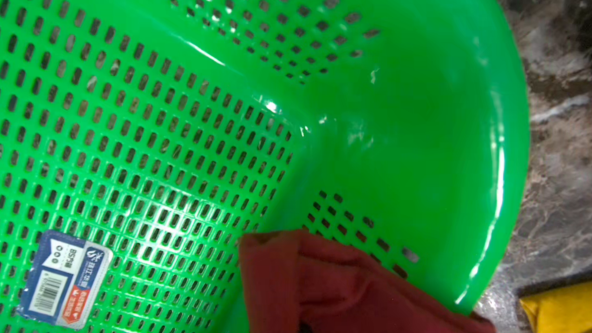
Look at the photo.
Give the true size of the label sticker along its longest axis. Roughly 0.05 m
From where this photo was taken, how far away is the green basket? Roughly 0.14 m
